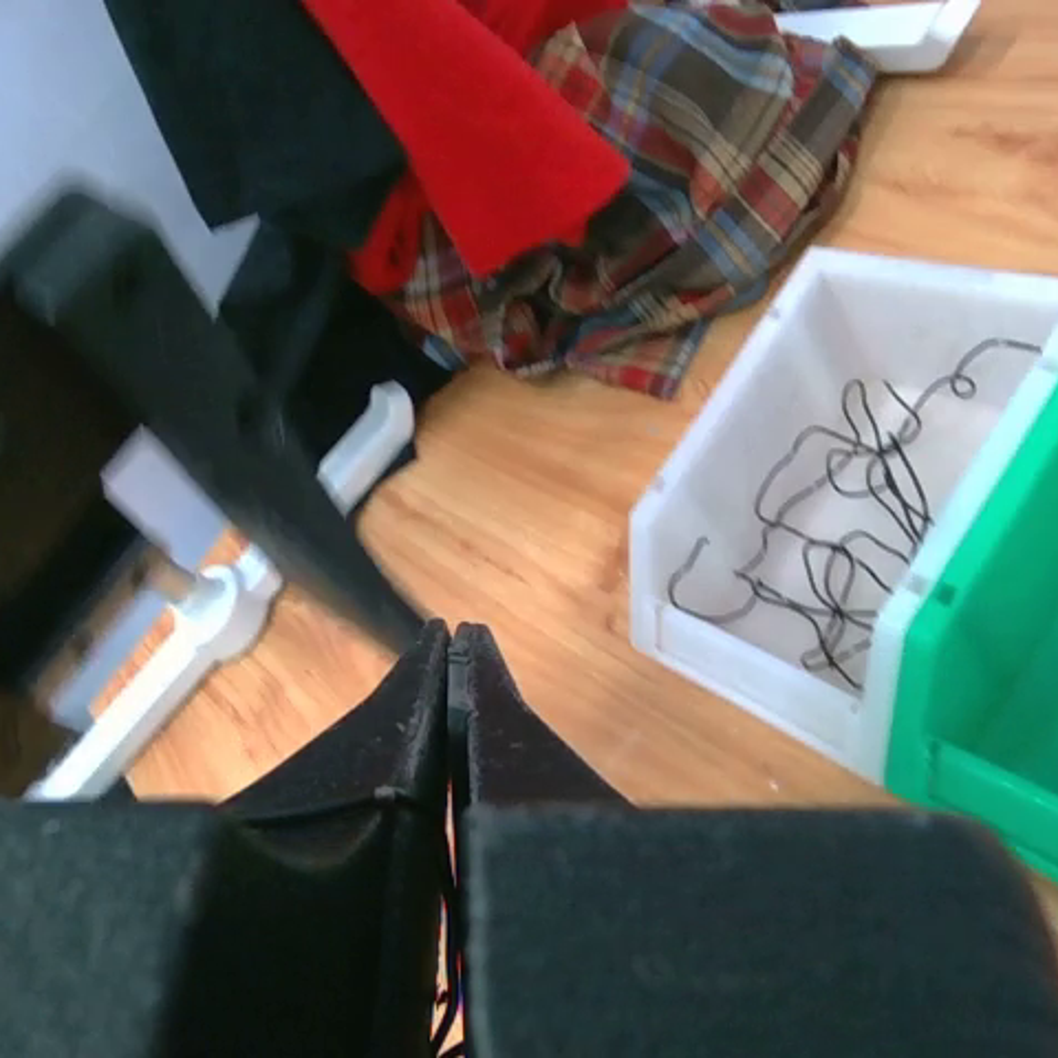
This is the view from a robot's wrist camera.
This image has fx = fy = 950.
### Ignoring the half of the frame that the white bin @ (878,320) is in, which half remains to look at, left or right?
left

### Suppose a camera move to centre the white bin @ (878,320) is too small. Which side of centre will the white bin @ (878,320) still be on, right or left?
right

